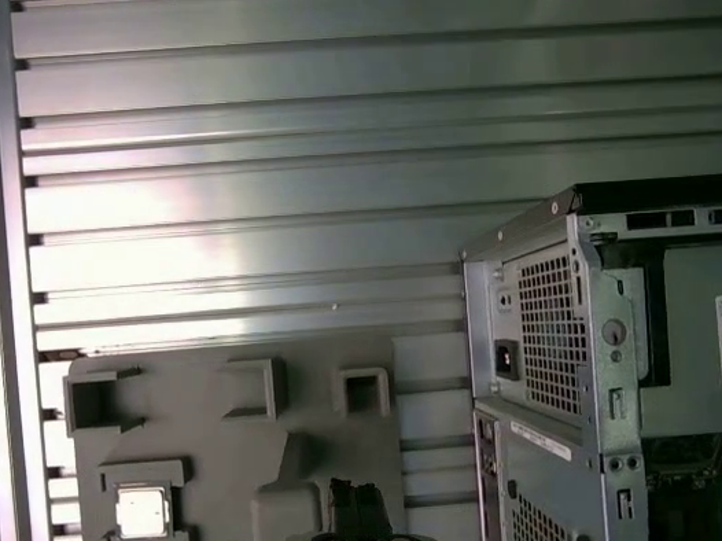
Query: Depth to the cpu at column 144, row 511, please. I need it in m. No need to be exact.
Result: 0.35
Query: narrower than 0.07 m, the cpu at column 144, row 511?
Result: Yep
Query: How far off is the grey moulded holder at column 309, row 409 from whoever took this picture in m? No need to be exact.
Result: 0.37
